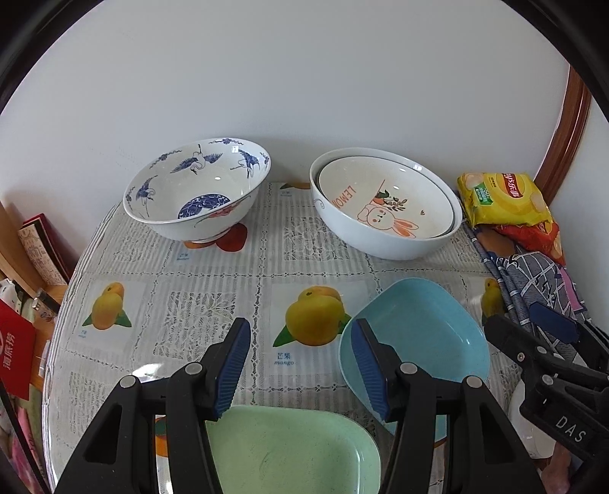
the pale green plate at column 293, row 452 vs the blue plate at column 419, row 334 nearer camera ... The pale green plate
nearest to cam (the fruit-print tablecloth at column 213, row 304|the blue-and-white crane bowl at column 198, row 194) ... The fruit-print tablecloth
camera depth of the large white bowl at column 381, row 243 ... 8.4 inches
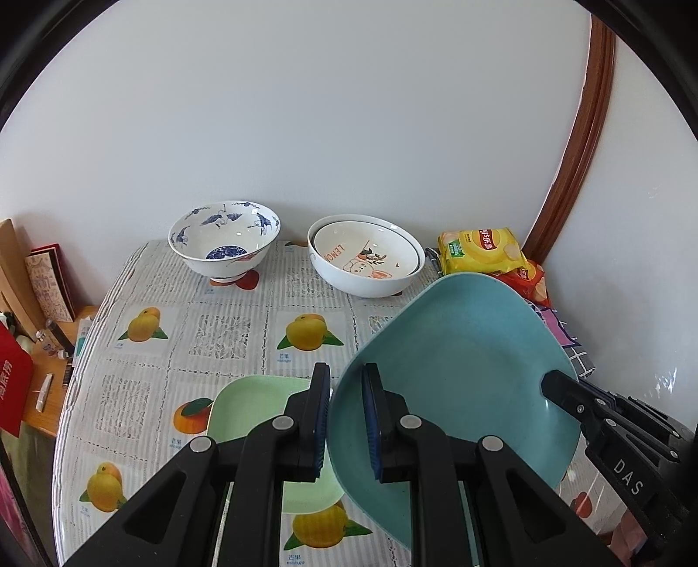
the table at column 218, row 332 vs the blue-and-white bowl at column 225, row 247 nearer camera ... The table
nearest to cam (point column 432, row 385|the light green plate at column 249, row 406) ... Point column 432, row 385
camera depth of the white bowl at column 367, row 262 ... 18.9 inches
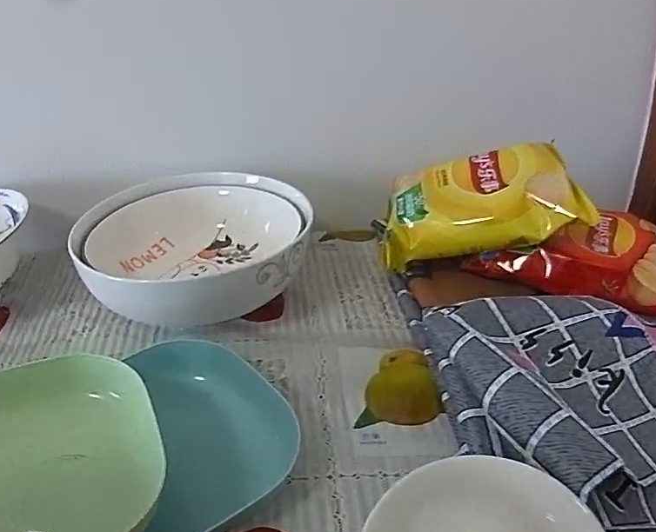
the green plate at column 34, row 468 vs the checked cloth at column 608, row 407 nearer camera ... The green plate
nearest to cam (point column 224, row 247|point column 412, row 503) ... Point column 412, row 503
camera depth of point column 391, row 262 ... 17.8 inches
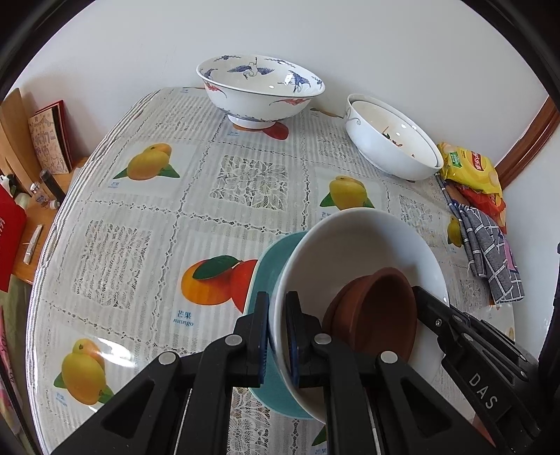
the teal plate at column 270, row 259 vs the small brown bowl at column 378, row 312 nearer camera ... The small brown bowl
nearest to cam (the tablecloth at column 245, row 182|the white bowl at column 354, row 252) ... The white bowl
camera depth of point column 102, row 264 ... 6.0 inches
